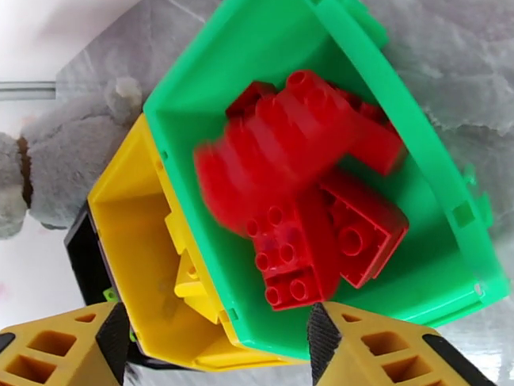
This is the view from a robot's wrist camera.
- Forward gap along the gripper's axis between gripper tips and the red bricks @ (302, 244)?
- Around 4.2 cm forward.
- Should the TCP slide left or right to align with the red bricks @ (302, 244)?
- Looks like right.
